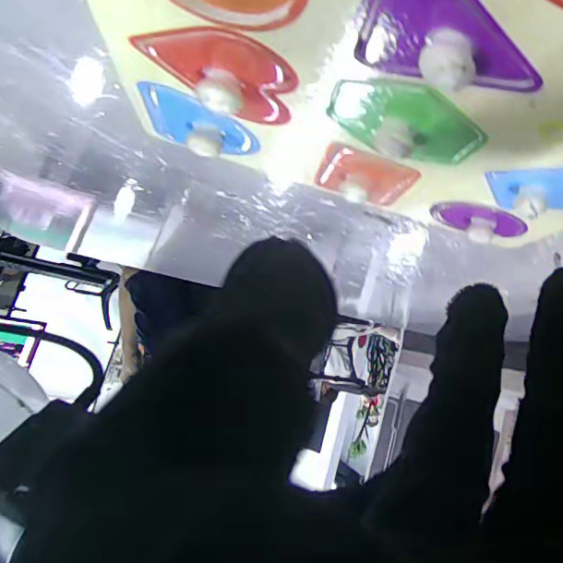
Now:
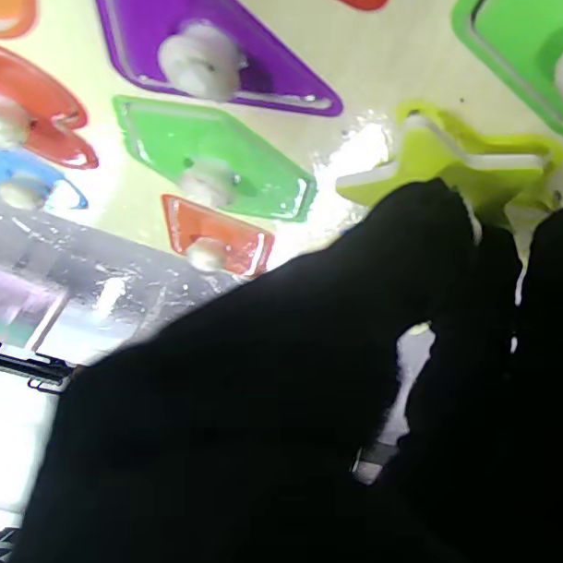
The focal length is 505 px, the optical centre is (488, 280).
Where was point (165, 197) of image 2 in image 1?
[333, 144]
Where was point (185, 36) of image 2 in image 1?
[441, 42]
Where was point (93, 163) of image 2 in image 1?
[283, 120]
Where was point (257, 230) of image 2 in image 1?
[407, 170]
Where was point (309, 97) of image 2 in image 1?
[516, 80]
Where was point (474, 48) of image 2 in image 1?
out of view
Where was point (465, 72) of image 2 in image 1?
out of view
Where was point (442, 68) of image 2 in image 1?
out of view
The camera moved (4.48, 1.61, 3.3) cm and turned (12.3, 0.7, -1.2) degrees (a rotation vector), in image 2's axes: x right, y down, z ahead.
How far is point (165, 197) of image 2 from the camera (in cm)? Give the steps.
Same point in image 1: (333, 144)
Lens distortion: small
With the camera's turn undone = (333, 144) rotated by (-12.3, -0.7, 1.2) degrees = (333, 252)
Parallax in x = 333 - 165 = 168 px
Pixels from centre = 333 - 488 = -155 px
Depth = (focal length * move right - pixels from centre * move ahead) / parallax = (505 * 4.48 - (-155) * 3.3) / 168 = (2262.4 - (-511.5)) / 168 = 2773.9 / 168 = 16.5 cm
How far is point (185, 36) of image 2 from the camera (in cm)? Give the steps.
Same point in image 1: (441, 42)
Lens distortion: small
With the camera's turn undone = (441, 42) rotated by (-12.3, -0.7, 1.2) degrees = (442, 163)
Parallax in x = 442 - 185 = 257 px
Pixels from centre = 442 - 488 = -46 px
Depth = (focal length * move right - pixels from centre * move ahead) / parallax = (505 * 4.48 - (-46) * 3.3) / 257 = (2262.4 - (-151.8)) / 257 = 2414.2 / 257 = 9.4 cm
